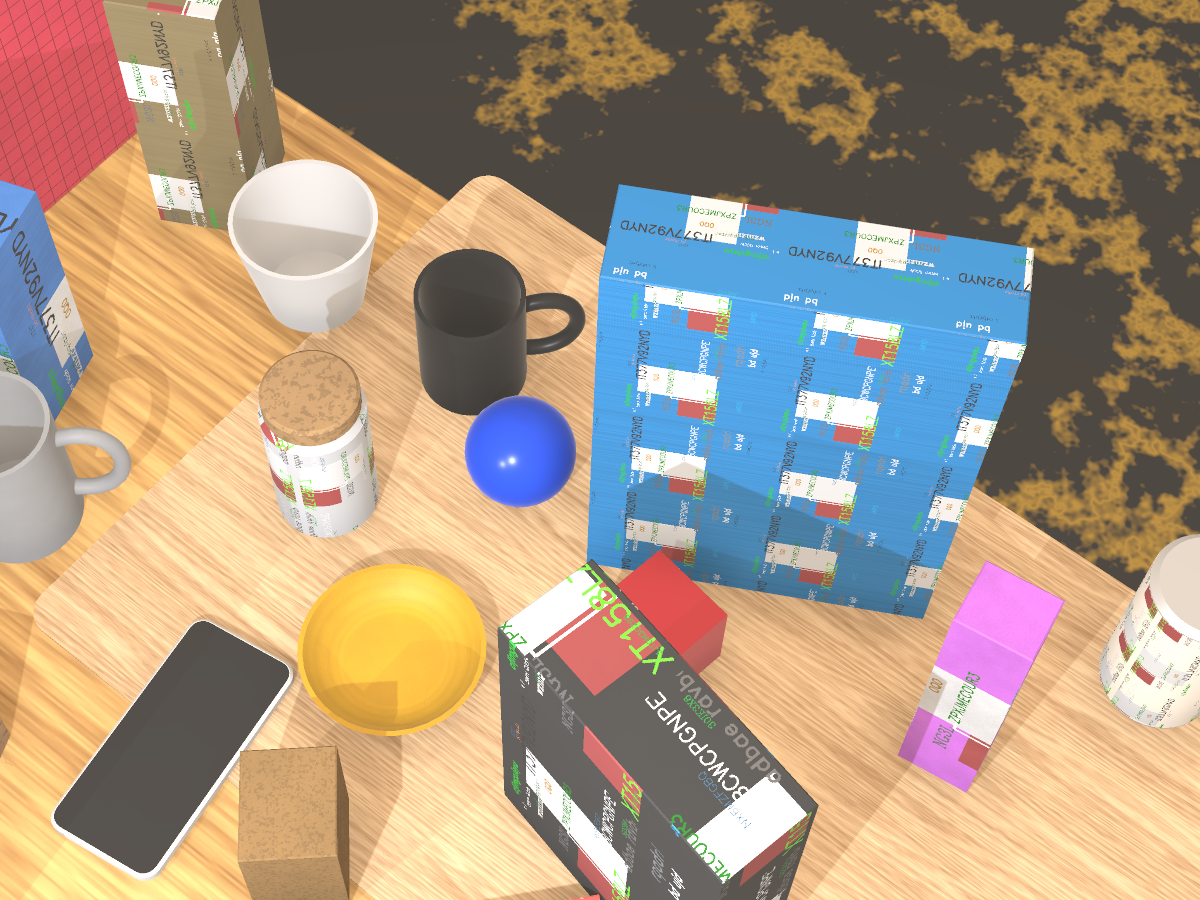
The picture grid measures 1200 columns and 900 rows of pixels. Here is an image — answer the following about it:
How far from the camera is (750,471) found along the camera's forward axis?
1089 millimetres

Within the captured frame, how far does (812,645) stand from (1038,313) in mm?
971

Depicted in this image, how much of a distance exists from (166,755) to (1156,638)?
548mm

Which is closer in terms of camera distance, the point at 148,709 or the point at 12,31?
the point at 148,709

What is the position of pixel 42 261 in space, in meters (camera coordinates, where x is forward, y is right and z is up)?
(1.171, -0.321, 0.108)

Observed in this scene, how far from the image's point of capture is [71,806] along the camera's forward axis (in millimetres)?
1123

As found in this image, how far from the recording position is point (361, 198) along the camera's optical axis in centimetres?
126.3

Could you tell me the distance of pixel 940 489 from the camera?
3.515ft

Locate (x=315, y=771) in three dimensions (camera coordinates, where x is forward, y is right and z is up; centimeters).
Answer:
(106.1, -14.8, -16.8)

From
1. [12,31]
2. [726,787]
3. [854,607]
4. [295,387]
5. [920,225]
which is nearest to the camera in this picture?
[726,787]

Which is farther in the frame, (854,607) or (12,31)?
(12,31)

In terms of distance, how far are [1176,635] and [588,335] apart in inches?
16.49

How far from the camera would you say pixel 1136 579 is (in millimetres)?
1923

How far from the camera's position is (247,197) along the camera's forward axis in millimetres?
1257

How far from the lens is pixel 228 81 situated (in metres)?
1.202

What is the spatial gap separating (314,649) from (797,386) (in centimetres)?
34.0

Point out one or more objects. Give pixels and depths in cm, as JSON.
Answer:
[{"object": "box", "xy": [978, 674], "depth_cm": 103.3}]

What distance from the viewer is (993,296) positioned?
0.959m
